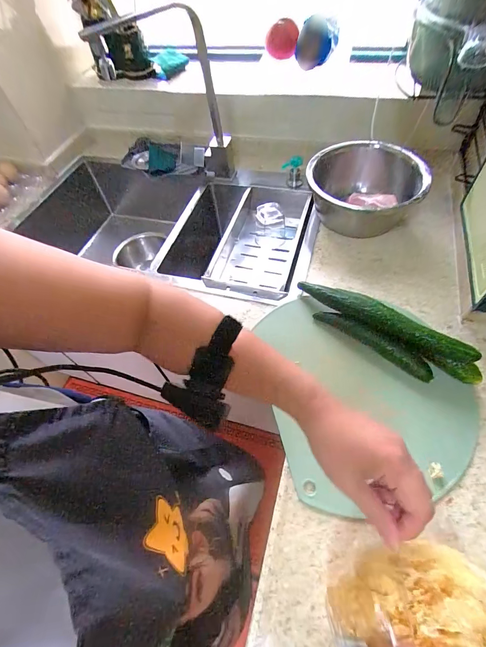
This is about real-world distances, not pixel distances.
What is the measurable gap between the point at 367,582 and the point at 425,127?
0.811 metres

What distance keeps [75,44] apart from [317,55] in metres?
0.738

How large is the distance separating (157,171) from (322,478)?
0.820 metres

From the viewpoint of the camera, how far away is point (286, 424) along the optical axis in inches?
17.55

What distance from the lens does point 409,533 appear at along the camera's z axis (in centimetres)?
24.5

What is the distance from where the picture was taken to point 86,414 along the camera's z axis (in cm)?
19.3

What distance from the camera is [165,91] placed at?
0.785 m

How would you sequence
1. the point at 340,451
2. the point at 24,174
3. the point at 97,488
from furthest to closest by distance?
the point at 24,174 → the point at 340,451 → the point at 97,488

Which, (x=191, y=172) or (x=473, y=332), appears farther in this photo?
(x=191, y=172)

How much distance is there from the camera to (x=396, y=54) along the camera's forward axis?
693mm

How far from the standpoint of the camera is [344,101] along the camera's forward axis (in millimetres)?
692

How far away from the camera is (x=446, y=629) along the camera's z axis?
9.01 inches

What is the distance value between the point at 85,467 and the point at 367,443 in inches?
8.12

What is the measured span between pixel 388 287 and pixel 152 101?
0.774 meters

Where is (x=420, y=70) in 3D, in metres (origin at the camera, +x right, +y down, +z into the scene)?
(0.302, -0.430, 0.529)

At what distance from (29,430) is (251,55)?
3.263ft

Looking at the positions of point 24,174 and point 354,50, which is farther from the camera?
point 24,174

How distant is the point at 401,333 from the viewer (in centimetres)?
46.2

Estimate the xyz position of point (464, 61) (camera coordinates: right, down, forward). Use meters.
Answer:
(0.273, -0.323, 0.385)

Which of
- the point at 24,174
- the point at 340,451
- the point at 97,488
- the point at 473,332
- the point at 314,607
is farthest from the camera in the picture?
the point at 24,174

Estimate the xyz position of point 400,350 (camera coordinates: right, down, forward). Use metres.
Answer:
(0.237, 0.040, 0.468)

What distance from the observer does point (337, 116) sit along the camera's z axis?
0.720 meters

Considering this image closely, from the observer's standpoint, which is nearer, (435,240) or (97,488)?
(97,488)
